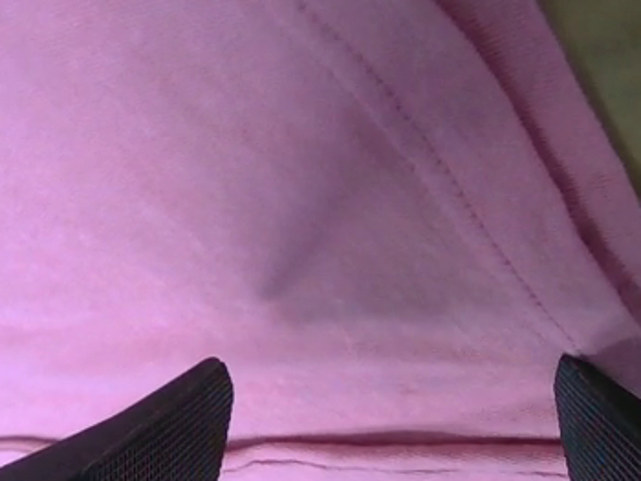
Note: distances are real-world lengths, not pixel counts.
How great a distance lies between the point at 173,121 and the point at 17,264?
0.07m

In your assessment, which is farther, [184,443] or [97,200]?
[97,200]

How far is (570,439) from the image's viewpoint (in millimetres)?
128

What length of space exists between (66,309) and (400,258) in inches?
3.75

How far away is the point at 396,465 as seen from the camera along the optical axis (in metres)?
0.18

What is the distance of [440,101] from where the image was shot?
0.337ft

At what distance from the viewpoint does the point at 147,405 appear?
4.77 inches

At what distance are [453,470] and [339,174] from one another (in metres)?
0.09

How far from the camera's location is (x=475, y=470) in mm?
173

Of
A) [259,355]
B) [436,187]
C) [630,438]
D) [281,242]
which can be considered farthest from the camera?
[259,355]

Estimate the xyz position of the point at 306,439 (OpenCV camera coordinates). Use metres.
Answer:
(-0.003, 0.054, 0.196)

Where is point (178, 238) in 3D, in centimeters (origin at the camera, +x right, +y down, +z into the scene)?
(-2.8, 0.0, 14.9)

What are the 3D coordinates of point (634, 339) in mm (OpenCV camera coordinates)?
(57, 18, 124)

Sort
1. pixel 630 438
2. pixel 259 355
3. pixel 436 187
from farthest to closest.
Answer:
1. pixel 259 355
2. pixel 436 187
3. pixel 630 438

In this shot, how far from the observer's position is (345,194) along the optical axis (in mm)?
123

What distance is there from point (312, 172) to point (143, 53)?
0.03m

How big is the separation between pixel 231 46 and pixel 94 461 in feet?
0.20

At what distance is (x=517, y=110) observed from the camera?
0.10 m

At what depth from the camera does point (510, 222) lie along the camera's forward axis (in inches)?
4.47

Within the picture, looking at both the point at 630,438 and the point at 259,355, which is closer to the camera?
the point at 630,438

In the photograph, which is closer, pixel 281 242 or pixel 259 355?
pixel 281 242

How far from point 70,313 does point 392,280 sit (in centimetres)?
9.1

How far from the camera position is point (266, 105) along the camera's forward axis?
0.377 ft
